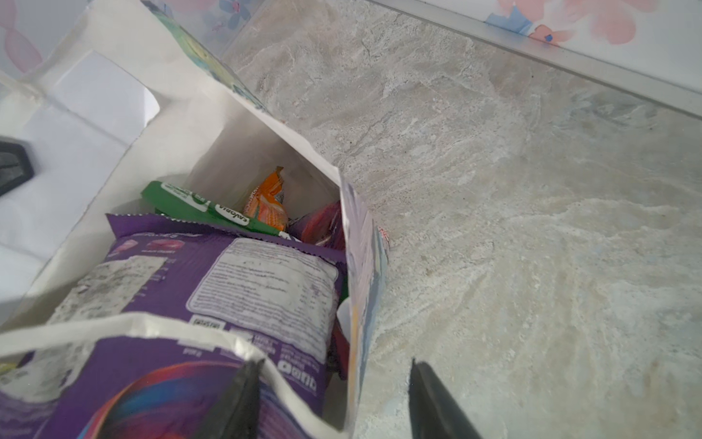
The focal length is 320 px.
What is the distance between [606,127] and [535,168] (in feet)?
0.246

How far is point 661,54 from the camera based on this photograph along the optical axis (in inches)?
12.57

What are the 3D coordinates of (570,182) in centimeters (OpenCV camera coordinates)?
(20.7, -3.4, 31.7)

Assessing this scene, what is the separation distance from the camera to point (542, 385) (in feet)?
0.933

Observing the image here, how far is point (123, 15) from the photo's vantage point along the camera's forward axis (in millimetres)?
127

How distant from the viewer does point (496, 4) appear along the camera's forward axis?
14.62 inches

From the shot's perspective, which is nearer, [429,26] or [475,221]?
[475,221]

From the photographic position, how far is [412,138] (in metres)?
0.364

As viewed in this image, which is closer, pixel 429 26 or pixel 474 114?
pixel 474 114

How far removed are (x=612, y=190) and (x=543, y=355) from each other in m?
0.154

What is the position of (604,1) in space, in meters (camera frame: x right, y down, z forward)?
(0.240, -0.195, 0.308)

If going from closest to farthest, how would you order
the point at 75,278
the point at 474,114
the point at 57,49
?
the point at 57,49, the point at 75,278, the point at 474,114

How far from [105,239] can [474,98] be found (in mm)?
356

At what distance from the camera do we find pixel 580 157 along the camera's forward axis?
320mm

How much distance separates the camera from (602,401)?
27.3cm

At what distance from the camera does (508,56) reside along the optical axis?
36.2 centimetres

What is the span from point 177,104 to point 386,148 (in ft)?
0.786

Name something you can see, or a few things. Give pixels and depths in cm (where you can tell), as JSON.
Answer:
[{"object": "orange packet", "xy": [266, 201]}, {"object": "green packet", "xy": [197, 205], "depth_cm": 17.3}, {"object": "purple packet", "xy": [223, 287]}]
